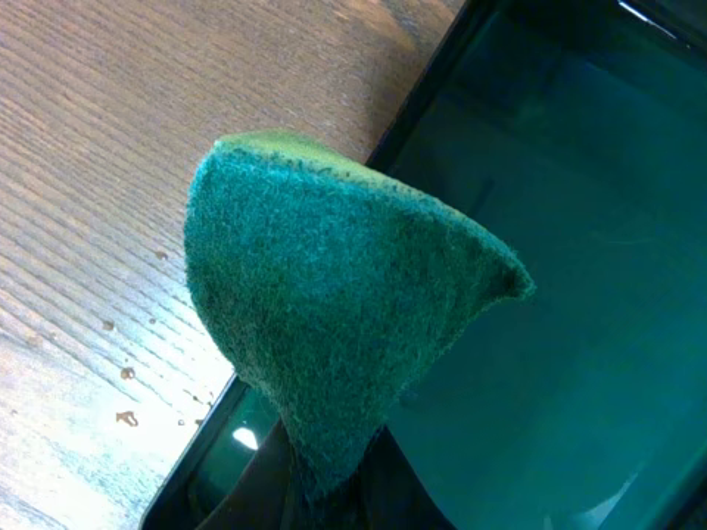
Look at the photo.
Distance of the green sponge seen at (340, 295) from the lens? 2.9 inches
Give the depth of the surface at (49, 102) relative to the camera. 7.3 inches
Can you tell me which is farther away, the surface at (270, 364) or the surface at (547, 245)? the surface at (547, 245)
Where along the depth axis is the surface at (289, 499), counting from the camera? 2.5 inches
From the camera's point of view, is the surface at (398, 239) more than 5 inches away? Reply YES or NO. NO
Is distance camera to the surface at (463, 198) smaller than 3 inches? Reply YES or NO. NO
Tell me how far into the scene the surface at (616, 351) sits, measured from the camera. 7.7 inches
